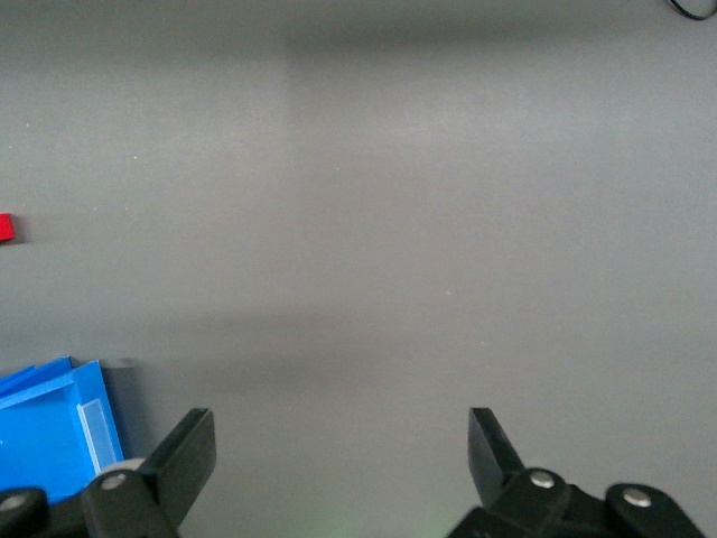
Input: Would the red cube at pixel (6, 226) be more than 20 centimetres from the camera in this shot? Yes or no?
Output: Yes
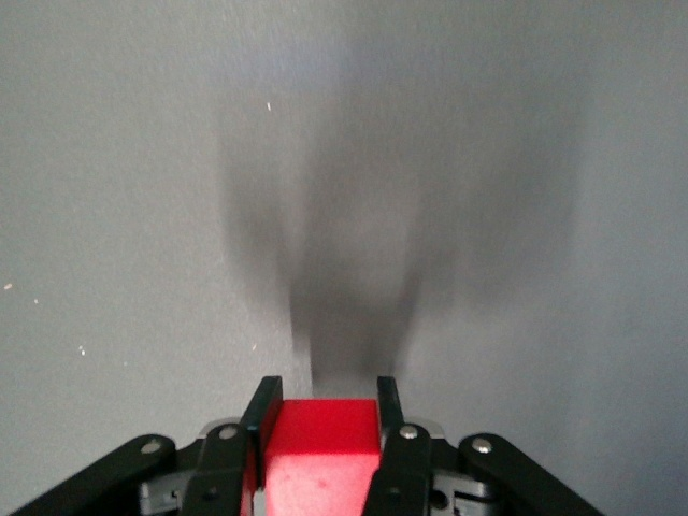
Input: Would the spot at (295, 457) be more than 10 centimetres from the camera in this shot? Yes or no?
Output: Yes
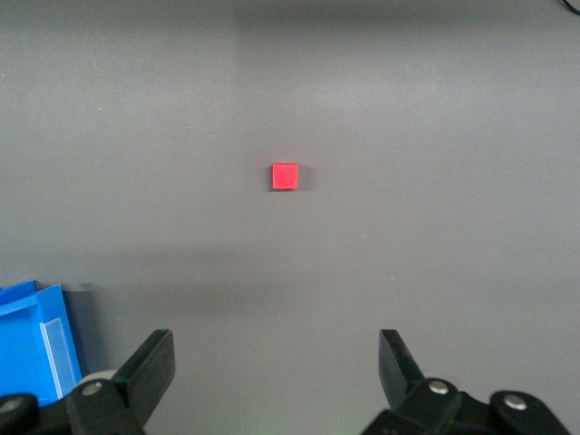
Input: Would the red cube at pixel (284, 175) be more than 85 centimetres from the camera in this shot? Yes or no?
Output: No
